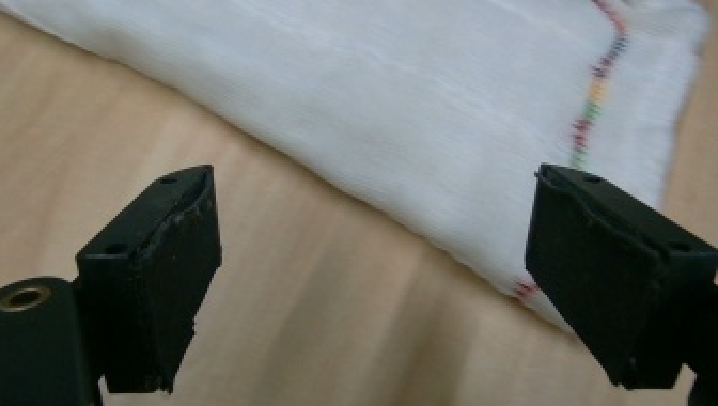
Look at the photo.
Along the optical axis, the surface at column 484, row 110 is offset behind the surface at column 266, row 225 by two centimetres.
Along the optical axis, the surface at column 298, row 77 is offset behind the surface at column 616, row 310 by eight centimetres.
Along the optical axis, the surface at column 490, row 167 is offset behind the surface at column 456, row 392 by three centimetres.
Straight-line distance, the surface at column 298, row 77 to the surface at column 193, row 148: four centimetres.
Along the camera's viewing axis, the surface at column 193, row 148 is fifteen centimetres out.
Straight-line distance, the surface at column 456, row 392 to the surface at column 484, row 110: nine centimetres.
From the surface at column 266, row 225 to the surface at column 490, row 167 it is seven centimetres.
